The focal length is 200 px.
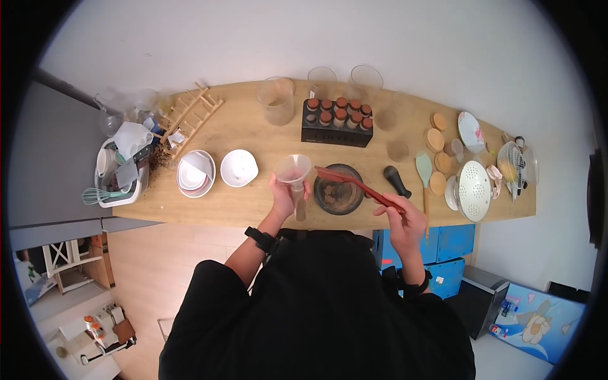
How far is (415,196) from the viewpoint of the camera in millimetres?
614

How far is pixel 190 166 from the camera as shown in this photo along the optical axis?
0.53 m

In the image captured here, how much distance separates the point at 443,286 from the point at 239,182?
182.4 centimetres

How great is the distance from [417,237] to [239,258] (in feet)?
1.04

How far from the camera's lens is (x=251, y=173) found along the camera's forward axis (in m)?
0.56

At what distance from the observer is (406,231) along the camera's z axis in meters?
0.26

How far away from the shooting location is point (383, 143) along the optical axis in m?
0.61

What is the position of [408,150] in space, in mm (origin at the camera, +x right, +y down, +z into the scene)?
(363, -173, 609)

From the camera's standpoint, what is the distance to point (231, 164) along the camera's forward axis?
1.875 ft

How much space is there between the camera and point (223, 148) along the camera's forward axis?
59.6 cm

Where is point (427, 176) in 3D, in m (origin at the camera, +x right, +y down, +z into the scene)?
(0.445, -0.084, 0.608)

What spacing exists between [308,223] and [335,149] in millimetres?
247

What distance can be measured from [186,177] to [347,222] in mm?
518

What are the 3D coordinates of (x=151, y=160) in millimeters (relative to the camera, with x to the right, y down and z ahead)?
(-622, -155, 587)

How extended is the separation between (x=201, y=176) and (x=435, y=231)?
59.34 inches

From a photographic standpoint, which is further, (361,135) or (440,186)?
(440,186)

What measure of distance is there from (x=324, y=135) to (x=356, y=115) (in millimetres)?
119

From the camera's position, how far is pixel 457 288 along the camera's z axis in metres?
1.32

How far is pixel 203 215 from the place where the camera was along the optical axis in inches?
23.26
